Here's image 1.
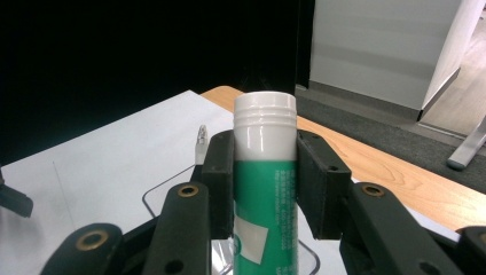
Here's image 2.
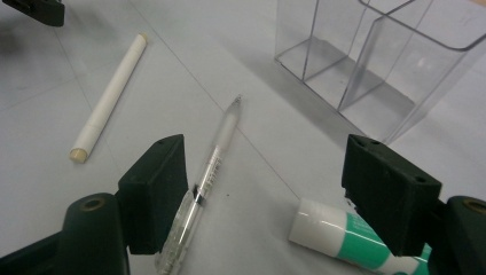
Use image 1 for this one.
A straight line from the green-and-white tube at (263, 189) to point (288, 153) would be 17 mm long.
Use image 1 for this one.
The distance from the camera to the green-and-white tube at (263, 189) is 87 mm.
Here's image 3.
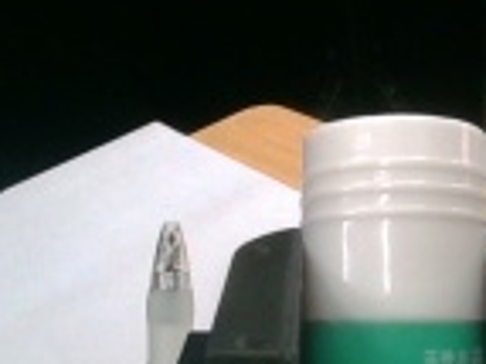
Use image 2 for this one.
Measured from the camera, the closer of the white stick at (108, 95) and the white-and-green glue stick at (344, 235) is the white-and-green glue stick.
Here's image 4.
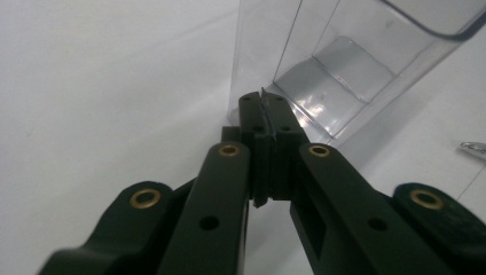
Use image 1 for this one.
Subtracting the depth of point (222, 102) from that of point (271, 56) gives 803 mm.
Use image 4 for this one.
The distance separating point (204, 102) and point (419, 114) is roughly 144 mm.
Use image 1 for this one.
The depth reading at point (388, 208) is 61 mm.
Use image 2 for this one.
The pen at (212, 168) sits 176 mm from the camera.
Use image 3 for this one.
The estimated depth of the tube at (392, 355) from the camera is 86 mm.
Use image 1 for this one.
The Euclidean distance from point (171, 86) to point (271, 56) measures 574 mm.
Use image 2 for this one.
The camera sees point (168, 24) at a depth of 277 mm.
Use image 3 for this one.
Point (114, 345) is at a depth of 354 mm.
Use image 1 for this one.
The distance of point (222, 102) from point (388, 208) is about 513 mm.
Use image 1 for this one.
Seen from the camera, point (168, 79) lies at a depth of 1129 mm.
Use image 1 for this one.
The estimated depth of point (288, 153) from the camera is 94 mm.
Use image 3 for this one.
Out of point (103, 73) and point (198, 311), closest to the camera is point (198, 311).
